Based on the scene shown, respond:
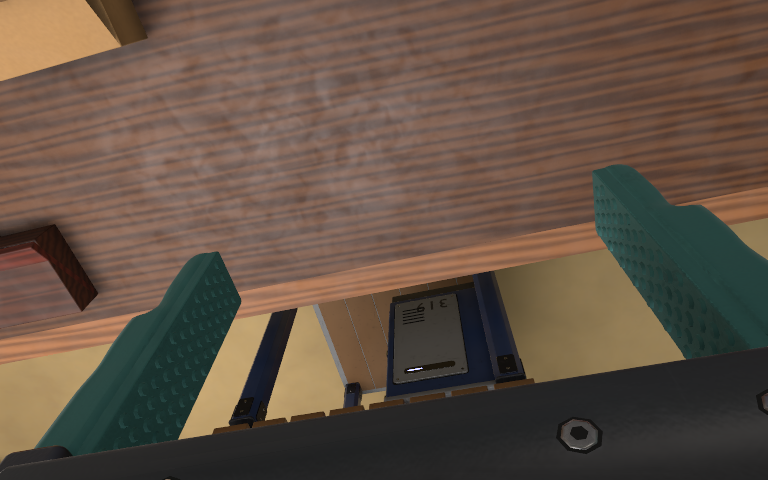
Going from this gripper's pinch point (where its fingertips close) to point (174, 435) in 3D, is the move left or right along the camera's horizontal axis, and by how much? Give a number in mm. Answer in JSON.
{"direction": "left", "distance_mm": 54}

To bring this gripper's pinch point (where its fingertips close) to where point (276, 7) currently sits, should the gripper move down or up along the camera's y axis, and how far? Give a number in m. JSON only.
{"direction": "up", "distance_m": 0.278}

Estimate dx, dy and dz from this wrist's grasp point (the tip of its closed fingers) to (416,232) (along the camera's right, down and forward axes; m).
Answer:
(0.042, -0.011, 0.593)

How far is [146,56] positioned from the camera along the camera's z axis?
63.9 centimetres

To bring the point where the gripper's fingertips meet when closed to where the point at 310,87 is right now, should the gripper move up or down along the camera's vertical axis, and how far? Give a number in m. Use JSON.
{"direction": "up", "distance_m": 0.195}

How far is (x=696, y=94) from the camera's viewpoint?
2.094 feet

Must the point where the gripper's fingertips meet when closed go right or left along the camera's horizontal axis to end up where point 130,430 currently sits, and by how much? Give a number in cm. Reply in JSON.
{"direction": "left", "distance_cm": 5.7}

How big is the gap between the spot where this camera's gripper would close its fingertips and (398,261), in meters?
0.62

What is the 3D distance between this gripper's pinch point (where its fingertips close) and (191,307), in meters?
0.06

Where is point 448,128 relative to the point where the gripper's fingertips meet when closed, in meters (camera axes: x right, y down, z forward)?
(0.079, -0.147, 0.517)

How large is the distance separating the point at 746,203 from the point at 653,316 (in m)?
1.17

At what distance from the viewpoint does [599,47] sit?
0.62m

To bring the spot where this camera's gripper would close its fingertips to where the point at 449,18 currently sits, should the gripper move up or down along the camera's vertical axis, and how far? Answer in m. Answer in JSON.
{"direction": "up", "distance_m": 0.264}

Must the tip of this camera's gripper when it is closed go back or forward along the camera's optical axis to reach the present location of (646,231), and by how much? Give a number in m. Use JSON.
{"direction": "back", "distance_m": 0.044}

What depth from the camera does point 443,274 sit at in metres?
0.78

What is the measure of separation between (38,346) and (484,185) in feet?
2.62

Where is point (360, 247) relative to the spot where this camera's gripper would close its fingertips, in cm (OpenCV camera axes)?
(-4.1, 1.1, 60.8)

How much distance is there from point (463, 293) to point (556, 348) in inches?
34.70

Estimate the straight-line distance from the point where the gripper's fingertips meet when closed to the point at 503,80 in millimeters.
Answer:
545

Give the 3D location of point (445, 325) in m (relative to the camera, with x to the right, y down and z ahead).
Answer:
(0.125, 0.174, 1.037)
